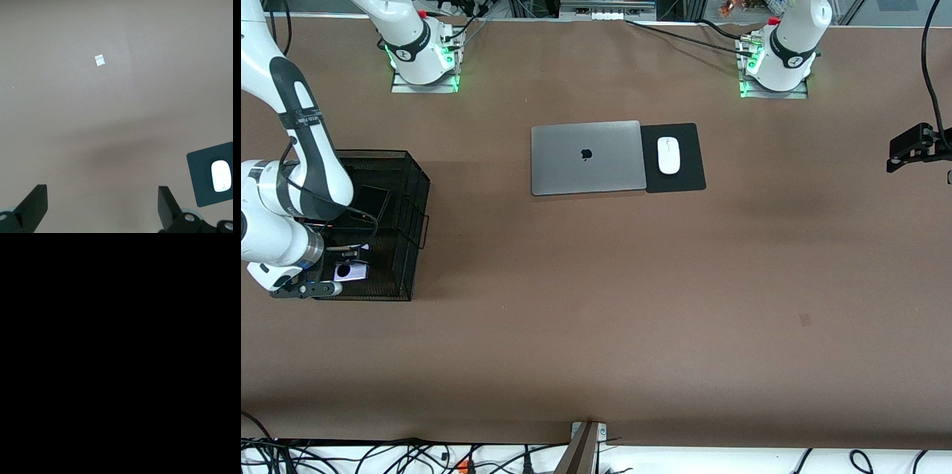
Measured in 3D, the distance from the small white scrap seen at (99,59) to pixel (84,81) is 8.0 cm.
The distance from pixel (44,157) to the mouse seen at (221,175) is 58.8 cm.
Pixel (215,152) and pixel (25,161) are 63.1 cm apart.
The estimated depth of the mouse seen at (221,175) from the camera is 62.3 cm.
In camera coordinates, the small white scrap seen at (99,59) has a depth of 56.7 cm.
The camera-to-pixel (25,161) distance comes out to 61.6 cm.
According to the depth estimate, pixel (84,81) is 57.8 cm from the camera.
